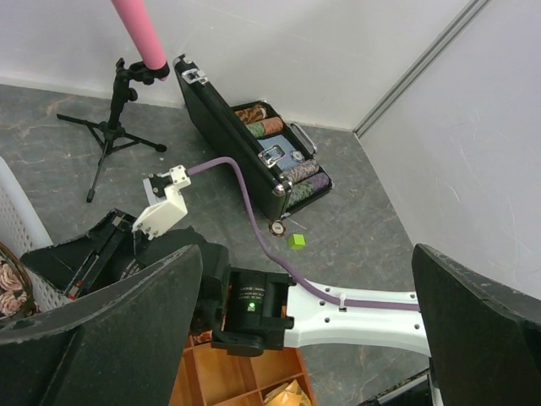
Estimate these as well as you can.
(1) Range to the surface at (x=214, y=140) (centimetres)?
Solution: Approximately 71.3 cm.
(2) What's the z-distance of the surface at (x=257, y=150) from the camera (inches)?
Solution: Approximately 22.9 in.
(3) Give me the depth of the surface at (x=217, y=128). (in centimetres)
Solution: Approximately 63.9 cm.
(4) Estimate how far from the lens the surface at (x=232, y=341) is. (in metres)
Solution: Approximately 0.363 m.
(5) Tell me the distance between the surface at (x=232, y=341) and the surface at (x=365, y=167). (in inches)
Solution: Approximately 32.4 in.
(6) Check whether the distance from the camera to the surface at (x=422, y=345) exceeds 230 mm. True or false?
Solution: True.
